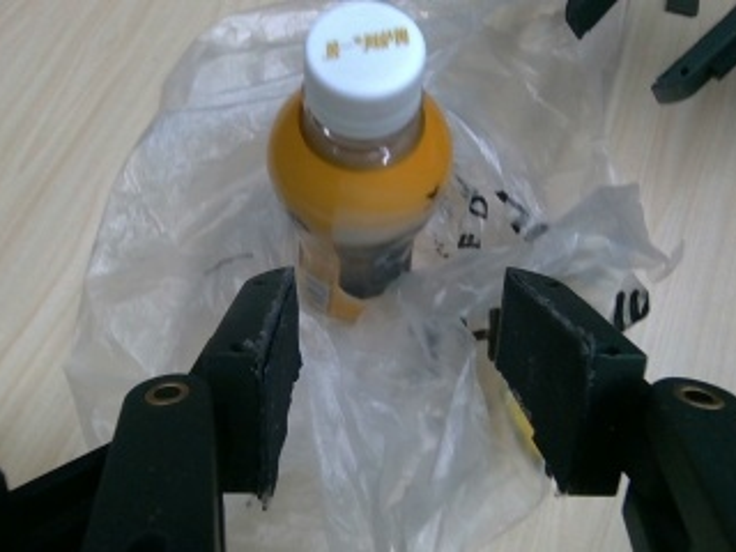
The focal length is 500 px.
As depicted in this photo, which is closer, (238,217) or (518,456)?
(238,217)

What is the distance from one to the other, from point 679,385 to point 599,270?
0.486 feet

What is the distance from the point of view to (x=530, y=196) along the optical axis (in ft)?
0.866

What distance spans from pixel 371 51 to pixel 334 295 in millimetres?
118

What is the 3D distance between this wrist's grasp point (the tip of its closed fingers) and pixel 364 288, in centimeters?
10.0

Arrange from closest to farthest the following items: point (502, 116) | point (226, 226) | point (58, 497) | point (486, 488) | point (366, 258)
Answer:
point (58, 497) → point (366, 258) → point (226, 226) → point (486, 488) → point (502, 116)

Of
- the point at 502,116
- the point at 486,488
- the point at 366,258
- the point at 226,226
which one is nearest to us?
the point at 366,258

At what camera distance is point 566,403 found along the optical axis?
0.077 meters

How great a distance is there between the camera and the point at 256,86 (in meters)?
0.240

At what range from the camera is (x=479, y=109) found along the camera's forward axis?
0.286 m

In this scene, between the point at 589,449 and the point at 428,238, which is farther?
the point at 428,238

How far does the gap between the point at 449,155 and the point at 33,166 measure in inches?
10.20

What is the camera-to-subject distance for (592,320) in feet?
0.262

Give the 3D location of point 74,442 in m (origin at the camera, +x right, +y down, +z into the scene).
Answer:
(-0.146, 0.083, 0.244)

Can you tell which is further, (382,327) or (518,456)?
(518,456)

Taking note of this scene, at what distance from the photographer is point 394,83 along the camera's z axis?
0.116 meters

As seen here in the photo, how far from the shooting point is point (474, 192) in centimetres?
25.9

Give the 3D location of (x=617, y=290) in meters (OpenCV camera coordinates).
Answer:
(0.102, 0.006, 0.206)

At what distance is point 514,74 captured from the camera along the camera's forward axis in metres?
0.312

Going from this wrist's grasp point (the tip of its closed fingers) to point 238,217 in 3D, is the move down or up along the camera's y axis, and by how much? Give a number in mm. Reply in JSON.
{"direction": "up", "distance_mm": 33}

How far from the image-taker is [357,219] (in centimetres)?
14.9

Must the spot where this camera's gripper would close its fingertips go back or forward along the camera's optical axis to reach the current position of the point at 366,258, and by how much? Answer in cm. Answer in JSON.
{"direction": "forward", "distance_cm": 6.2}

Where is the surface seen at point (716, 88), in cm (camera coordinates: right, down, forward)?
(22.3, -12.0, 32.3)

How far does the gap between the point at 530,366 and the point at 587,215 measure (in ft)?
0.474

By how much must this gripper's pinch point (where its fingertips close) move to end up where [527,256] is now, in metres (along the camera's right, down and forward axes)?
(0.058, -0.016, 0.091)

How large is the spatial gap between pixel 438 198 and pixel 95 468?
4.84 inches

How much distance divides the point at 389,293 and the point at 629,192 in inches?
4.78
